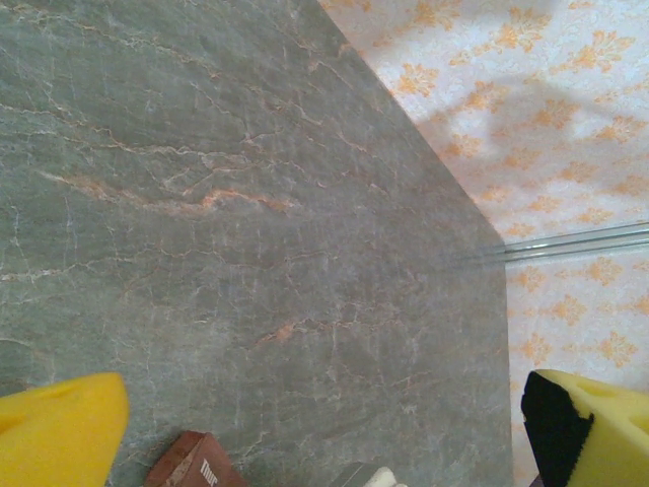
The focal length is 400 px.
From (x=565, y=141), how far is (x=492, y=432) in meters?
0.439

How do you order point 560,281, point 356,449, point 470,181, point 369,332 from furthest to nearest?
point 560,281
point 470,181
point 369,332
point 356,449

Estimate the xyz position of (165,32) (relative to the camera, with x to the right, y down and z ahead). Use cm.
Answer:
(-10.4, -14.3, 26.8)

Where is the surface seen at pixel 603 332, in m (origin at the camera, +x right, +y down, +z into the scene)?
(0.496, 0.153, 0.689)

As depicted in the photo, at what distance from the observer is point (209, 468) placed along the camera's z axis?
20.8 centimetres

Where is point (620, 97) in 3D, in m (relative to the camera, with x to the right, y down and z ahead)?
(0.366, -0.178, 0.481)

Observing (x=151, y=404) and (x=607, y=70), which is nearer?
(x=151, y=404)

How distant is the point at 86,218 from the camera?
0.691 feet

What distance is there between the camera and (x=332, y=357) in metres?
0.344

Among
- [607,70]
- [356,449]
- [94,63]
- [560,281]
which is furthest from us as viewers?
[560,281]

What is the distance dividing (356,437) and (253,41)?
35.4 centimetres

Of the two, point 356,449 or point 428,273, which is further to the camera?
point 428,273

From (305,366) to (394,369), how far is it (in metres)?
0.138

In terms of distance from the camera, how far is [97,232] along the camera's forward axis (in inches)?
8.41

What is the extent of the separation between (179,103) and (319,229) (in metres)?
0.156

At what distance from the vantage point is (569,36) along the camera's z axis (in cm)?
42.2

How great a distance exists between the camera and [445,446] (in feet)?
1.565

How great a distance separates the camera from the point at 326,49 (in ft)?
1.372

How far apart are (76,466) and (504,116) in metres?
0.586

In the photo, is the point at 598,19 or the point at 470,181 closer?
the point at 598,19

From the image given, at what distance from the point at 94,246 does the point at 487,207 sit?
0.675 m

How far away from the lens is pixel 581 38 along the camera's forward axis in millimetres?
423

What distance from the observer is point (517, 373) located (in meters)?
0.749
